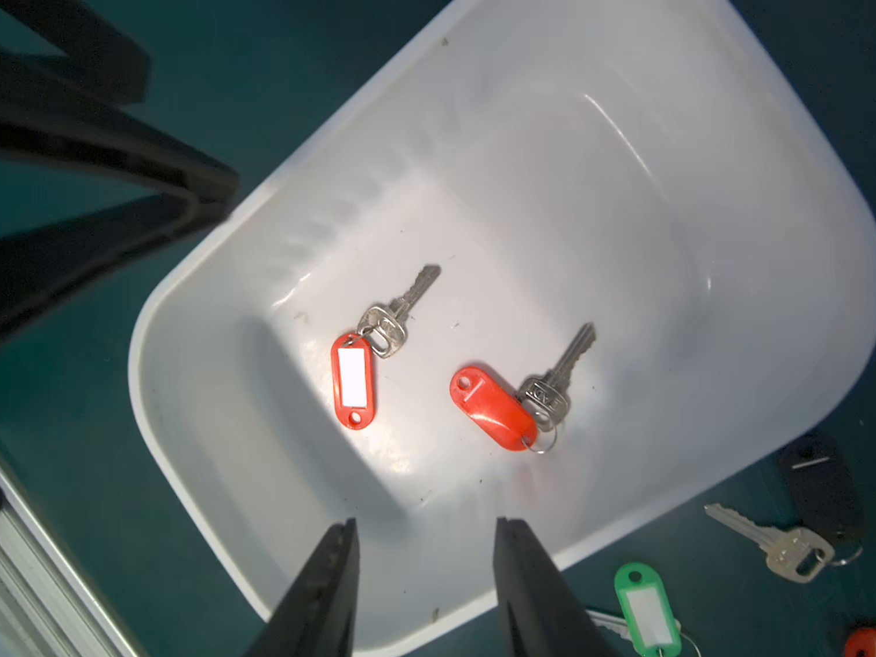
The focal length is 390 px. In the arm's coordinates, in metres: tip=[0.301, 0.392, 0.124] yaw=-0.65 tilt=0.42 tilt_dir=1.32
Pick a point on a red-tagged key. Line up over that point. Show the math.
Red-tagged key: pixel (494, 409)
Spot straight below the gripper: (464, 424)
Offset right in the picture: about 0.014 m
Offset up in the picture: about 0.009 m
Picture right, in the arm's axes = (cos(yaw), sin(yaw)) = (cos(-0.65), sin(-0.65)) = (0.796, -0.605)
Picture up, in the arm's axes = (-sin(yaw), cos(yaw)) = (0.605, 0.796)
Move = offset right * picture right + offset up * picture up = 0.014 * (0.796, -0.605) + 0.009 * (0.605, 0.796) = (0.017, -0.001) m
Goal = tip + move = (0.301, 0.392) + (0.017, -0.001) = (0.318, 0.391) m
Length of the move = sqrt(0.017^2 + (-0.001)^2) = 0.017 m
Lined up to begin with (within 0.02 m)? 0.017 < 0.02, so yes
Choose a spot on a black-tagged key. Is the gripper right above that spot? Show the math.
Black-tagged key: pixel (810, 462)
Spot straight below the gripper: (464, 424)
Offset right in the picture: about 0.154 m
Offset up in the picture: about -0.008 m
Picture right, in the arm's axes = (cos(yaw), sin(yaw)) = (cos(-0.65), sin(-0.65)) = (0.796, -0.605)
Picture up, in the arm's axes = (-sin(yaw), cos(yaw)) = (0.605, 0.796)
Move = offset right * picture right + offset up * picture up = 0.154 * (0.796, -0.605) + (-0.008) * (0.605, 0.796) = (0.118, -0.100) m
Goal = tip + move = (0.301, 0.392) + (0.118, -0.100) = (0.419, 0.292) m
Length of the move = sqrt(0.118^2 + (-0.100)^2) = 0.155 m
Lined up (within 0.02 m)? 0.155 >= 0.02, so no
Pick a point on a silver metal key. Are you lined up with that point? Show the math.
Silver metal key: pixel (382, 322)
Spot straight below the gripper: (464, 424)
Offset right in the picture: about -0.043 m
Offset up in the picture: about 0.049 m
Picture right, in the arm's axes = (cos(yaw), sin(yaw)) = (cos(-0.65), sin(-0.65)) = (0.796, -0.605)
Picture up, in the arm's axes = (-sin(yaw), cos(yaw)) = (0.605, 0.796)
Move = offset right * picture right + offset up * picture up = -0.043 * (0.796, -0.605) + 0.049 * (0.605, 0.796) = (-0.005, 0.065) m
Goal = tip + move = (0.301, 0.392) + (-0.005, 0.065) = (0.296, 0.457) m
Length of the move = sqrt((-0.005)^2 + 0.065^2) = 0.065 m
Lined up (within 0.02 m)? 0.065 >= 0.02, so no
